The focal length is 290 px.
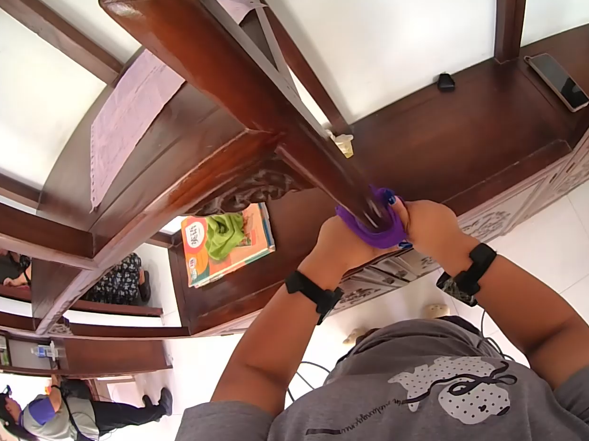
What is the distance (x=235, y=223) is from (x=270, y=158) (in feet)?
1.577

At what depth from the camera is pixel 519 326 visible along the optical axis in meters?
0.256

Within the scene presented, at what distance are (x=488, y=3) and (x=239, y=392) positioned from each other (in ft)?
2.466

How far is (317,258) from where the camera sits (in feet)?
1.292

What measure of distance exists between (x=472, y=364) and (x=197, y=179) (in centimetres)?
30.4

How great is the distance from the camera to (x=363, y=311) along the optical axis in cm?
141.3

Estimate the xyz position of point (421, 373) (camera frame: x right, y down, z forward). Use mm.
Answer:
(131, 170, 263)

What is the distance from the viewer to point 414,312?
3.873 feet

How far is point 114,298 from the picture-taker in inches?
73.41

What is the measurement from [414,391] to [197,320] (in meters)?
0.593

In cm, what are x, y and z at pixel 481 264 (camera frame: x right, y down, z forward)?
(22.5, 5.7, 29.9)

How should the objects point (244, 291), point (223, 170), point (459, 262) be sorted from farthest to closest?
point (244, 291) > point (459, 262) > point (223, 170)

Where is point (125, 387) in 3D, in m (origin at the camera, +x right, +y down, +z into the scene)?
(-1.937, 1.779, 2.389)

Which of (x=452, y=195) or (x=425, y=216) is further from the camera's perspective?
(x=452, y=195)

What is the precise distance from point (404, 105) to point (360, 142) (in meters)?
0.129

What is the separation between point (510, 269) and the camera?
11.54 inches

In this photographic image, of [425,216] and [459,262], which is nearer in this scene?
[459,262]

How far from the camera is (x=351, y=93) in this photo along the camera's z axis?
53.1 cm

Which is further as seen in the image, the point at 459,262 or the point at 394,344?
the point at 394,344

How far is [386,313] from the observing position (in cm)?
131.5

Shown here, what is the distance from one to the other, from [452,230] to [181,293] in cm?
68.9

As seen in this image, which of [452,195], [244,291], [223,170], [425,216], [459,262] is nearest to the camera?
[223,170]

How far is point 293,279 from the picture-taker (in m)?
0.388
